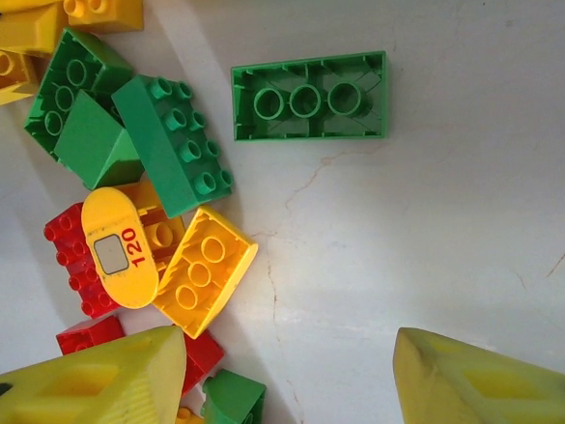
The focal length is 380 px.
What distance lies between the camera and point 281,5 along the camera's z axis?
0.554ft

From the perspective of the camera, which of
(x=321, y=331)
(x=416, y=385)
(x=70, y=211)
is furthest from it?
(x=70, y=211)

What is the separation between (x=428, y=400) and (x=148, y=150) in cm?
14.8

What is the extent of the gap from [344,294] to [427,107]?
0.092 m

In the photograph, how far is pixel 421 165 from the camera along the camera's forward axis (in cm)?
16.0

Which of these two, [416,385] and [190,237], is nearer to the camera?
[416,385]

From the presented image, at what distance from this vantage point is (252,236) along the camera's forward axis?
0.643ft

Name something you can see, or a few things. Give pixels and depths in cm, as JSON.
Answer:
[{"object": "table", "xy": [441, 229], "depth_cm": 16.2}, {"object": "upturned green brick", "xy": [309, 96], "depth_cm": 15.7}]

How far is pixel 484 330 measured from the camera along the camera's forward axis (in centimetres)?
16.3

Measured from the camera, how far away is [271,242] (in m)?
0.193

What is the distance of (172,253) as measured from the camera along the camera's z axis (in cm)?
19.8

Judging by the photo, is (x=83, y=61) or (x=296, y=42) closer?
(x=296, y=42)

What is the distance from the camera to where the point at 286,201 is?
0.186 meters

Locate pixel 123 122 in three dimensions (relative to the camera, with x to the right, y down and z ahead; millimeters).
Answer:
(-77, -43, 182)

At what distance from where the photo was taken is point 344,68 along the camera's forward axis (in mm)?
147

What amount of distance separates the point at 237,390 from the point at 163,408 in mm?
136

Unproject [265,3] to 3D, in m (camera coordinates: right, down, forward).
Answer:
(-0.008, -0.095, 0.171)
